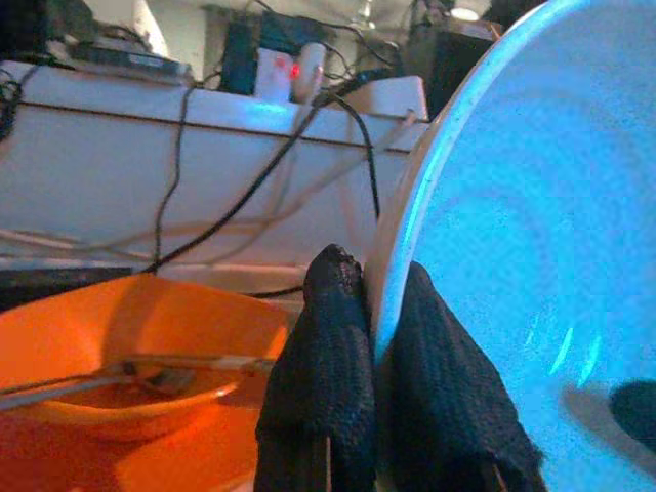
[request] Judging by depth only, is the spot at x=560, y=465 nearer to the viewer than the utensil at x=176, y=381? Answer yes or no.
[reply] yes
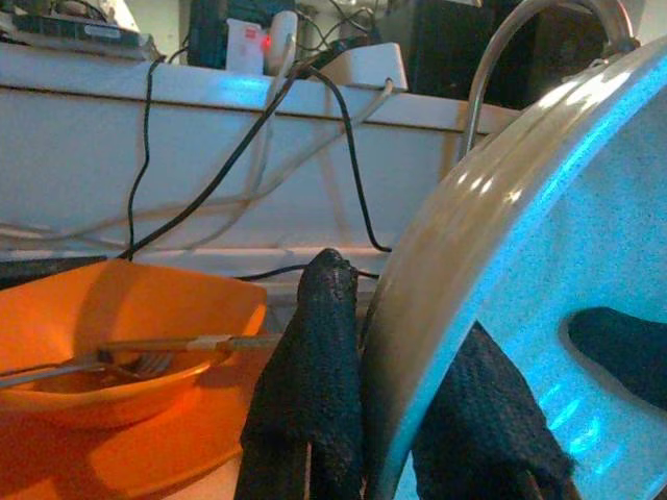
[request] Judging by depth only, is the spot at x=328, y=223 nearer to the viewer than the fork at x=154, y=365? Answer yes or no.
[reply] no
